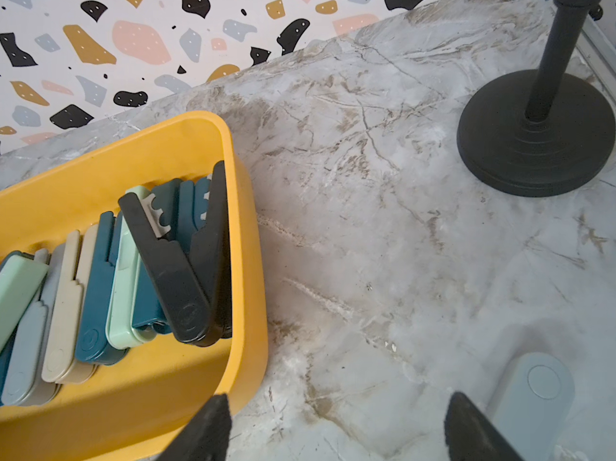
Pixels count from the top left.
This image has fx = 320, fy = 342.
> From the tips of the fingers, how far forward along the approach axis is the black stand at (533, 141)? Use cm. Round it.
about 19 cm
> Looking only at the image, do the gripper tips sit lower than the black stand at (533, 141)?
yes
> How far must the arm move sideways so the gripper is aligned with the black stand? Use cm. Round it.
right 15 cm
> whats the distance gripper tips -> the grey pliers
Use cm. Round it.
about 14 cm
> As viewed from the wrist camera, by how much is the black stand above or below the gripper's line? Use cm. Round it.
up 3 cm
